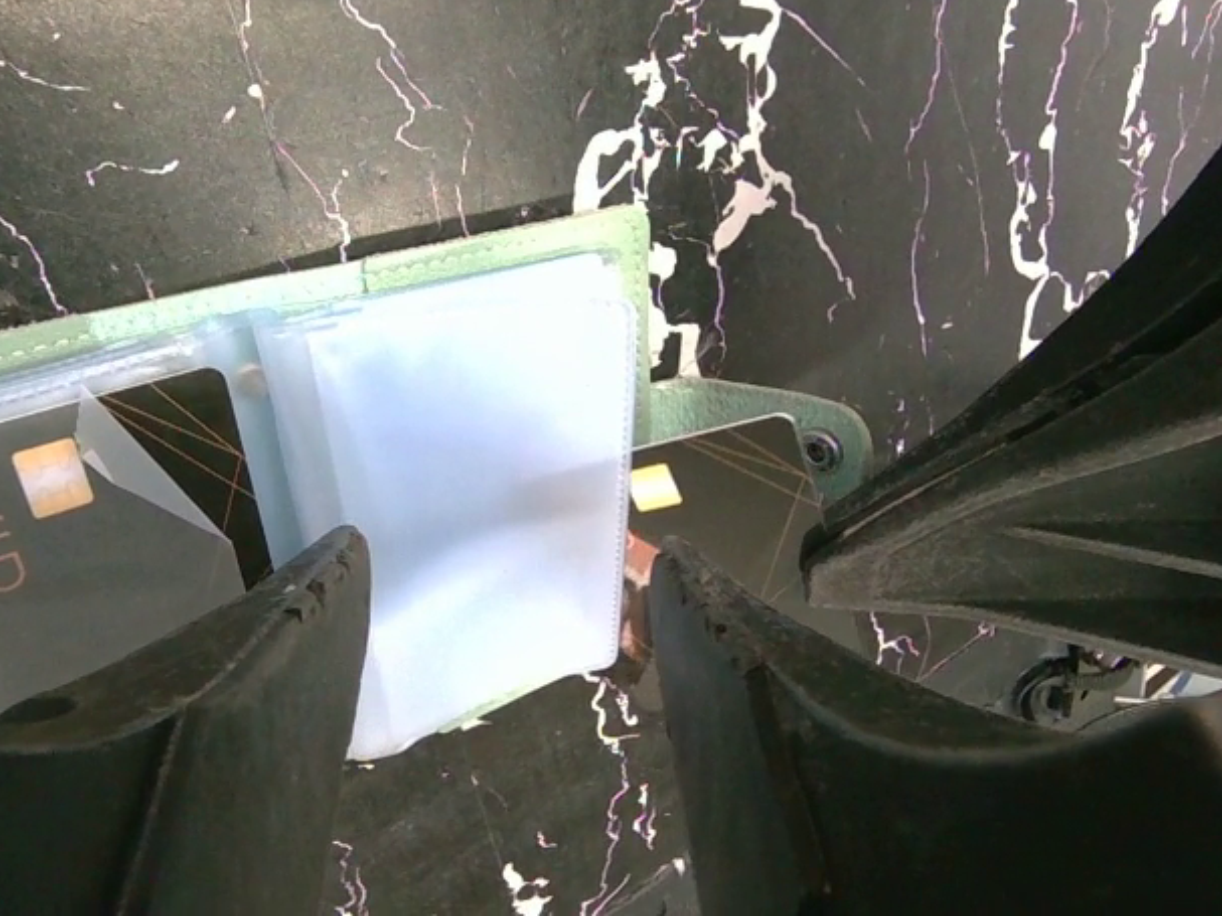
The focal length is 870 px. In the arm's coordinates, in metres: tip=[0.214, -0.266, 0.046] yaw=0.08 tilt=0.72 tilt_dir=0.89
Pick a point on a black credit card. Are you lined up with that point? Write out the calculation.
Black credit card: pixel (35, 564)
Spot straight below the gripper: (456, 504)
Error right in the image ≈ -0.070 m
Error up in the image ≈ 0.001 m
Image right, in the arm's axes = (cos(yaw), sin(yaw)) = (cos(0.08), sin(0.08)) = (0.997, 0.080)
Image up, in the arm's axes = (-sin(yaw), cos(yaw)) = (-0.080, 0.997)
Move = error right × image right + error up × image up = -0.070 × (0.997, 0.080) + 0.001 × (-0.080, 0.997) = (-0.070, -0.005) m
Target = tip + move = (0.214, -0.266) + (-0.070, -0.005) = (0.144, -0.271) m
Length of the move = √((-0.070)² + (-0.005)²) = 0.070 m
Lined up (within 0.02 m)? 0.070 ≥ 0.02, so no
